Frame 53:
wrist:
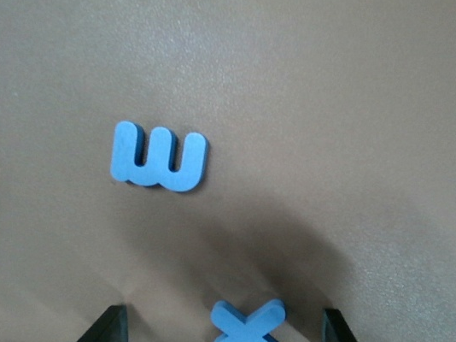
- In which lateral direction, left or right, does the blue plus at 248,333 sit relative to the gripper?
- Looks like right.
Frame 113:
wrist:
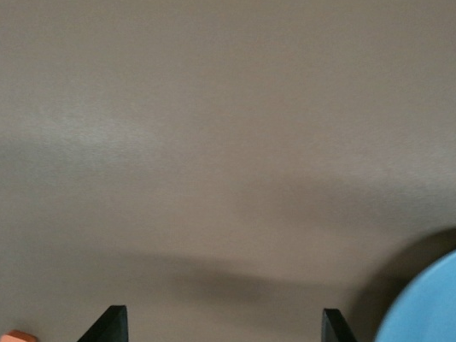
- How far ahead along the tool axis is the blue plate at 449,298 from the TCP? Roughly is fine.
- 6 cm ahead.
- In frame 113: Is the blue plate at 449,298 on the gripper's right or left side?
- Looks like right.
